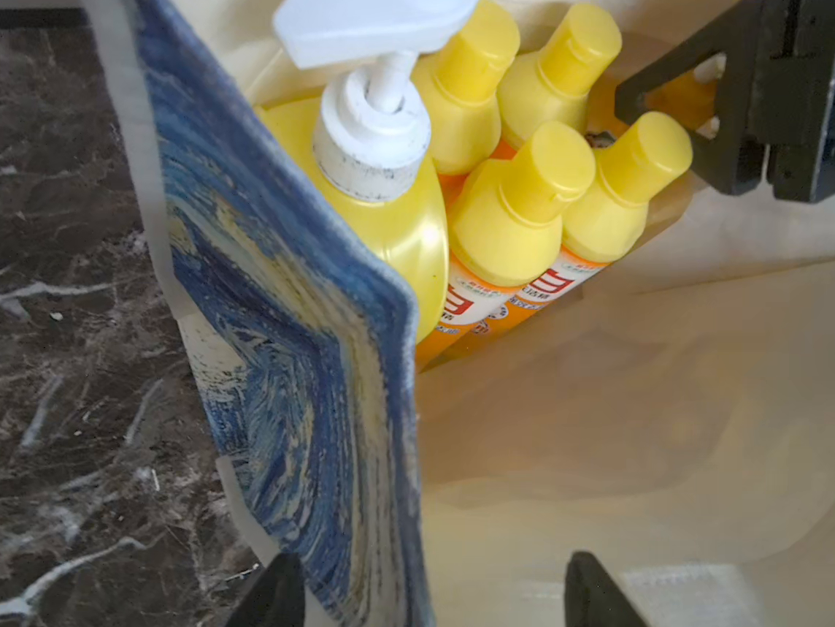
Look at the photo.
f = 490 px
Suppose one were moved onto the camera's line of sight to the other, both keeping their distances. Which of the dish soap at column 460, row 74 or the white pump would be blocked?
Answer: the dish soap
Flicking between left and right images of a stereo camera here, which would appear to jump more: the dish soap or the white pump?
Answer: the white pump
